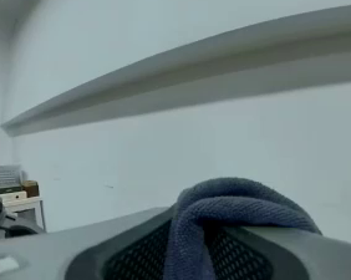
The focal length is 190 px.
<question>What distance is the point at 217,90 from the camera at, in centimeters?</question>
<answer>62.0</answer>
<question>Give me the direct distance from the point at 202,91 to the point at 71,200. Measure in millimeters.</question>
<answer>1089</answer>
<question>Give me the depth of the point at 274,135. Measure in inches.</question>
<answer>20.6</answer>
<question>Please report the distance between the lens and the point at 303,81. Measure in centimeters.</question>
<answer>46.7</answer>
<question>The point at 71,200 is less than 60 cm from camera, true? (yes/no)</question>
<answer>no</answer>
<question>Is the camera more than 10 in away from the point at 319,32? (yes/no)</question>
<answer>yes</answer>
